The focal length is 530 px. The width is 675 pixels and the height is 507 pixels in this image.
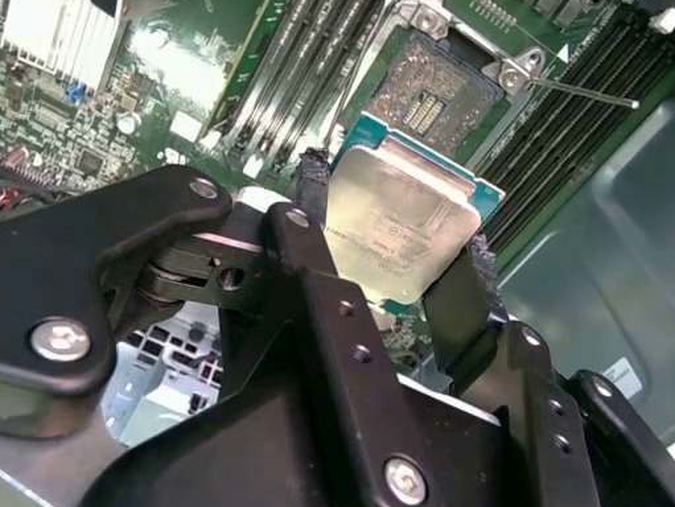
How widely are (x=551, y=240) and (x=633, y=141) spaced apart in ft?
0.199

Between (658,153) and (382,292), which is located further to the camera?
(658,153)

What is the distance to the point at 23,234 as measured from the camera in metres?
0.073

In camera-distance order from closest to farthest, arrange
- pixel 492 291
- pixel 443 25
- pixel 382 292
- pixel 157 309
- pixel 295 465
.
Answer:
1. pixel 295 465
2. pixel 157 309
3. pixel 492 291
4. pixel 382 292
5. pixel 443 25

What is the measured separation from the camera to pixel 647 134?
24.4cm

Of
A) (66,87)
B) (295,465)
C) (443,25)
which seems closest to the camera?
(295,465)

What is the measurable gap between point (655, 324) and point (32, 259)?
19.8 centimetres

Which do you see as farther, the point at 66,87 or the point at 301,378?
the point at 66,87

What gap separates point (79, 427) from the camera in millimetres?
63

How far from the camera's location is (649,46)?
22.5cm

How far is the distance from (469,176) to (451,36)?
117 millimetres

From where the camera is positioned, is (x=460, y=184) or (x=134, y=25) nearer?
(x=460, y=184)

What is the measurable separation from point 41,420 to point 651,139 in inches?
10.54

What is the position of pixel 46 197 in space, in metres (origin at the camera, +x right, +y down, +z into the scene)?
(-0.154, -0.030, 0.279)

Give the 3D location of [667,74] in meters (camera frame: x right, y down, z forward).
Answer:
(0.149, -0.081, 0.233)

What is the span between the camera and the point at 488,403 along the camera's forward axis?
105mm

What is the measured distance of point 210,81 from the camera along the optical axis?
0.249 m

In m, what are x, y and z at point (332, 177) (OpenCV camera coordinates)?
(-0.001, -0.020, 0.137)

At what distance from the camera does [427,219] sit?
0.142 meters

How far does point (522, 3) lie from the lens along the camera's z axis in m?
0.222

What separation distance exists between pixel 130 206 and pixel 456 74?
0.189 metres

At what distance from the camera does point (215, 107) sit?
22.4 cm
